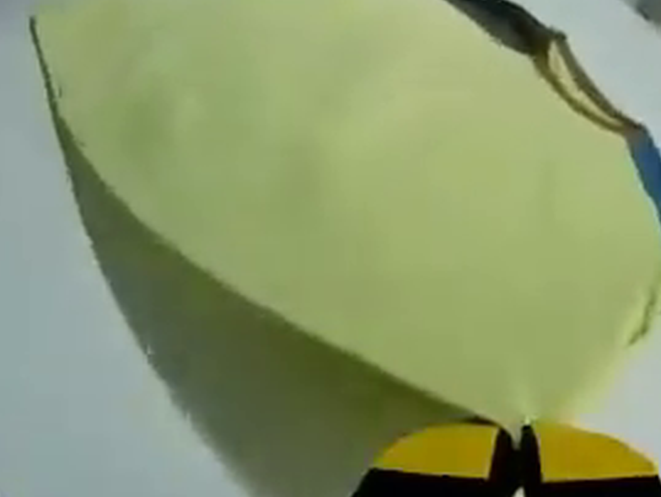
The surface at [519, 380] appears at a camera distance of 209 millimetres.
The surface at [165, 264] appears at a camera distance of 192 millimetres.
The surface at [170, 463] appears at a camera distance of 150 millimetres.
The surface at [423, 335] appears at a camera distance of 208 millimetres.
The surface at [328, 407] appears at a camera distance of 179 millimetres.
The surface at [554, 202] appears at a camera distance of 299 millimetres.
